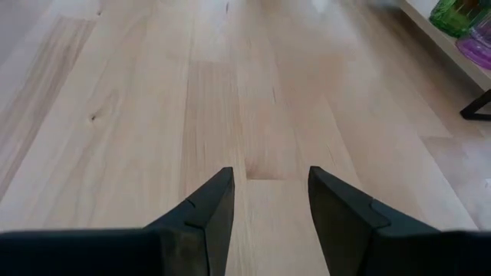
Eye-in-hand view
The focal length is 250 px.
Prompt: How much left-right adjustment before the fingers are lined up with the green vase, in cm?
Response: right 26

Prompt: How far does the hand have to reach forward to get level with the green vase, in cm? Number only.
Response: 26

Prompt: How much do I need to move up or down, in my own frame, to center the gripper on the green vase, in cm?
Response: up 9

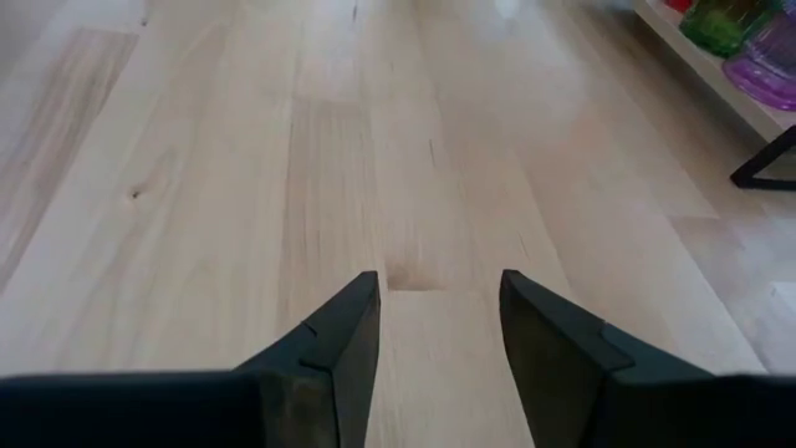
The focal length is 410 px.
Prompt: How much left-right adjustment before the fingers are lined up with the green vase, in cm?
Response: right 25

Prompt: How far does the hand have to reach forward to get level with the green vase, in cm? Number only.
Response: 27

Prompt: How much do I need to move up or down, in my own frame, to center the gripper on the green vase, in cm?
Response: up 10

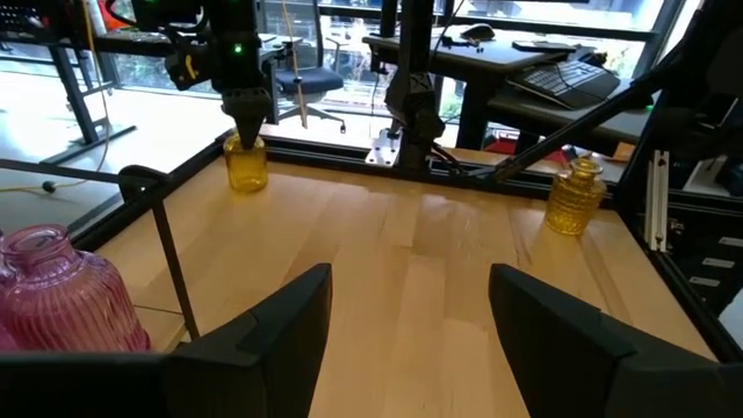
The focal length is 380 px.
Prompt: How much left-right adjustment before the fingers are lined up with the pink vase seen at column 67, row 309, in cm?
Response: left 20

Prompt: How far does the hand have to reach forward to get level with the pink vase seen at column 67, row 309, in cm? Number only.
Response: 10

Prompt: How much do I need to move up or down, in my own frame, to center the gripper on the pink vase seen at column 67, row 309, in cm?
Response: down 8

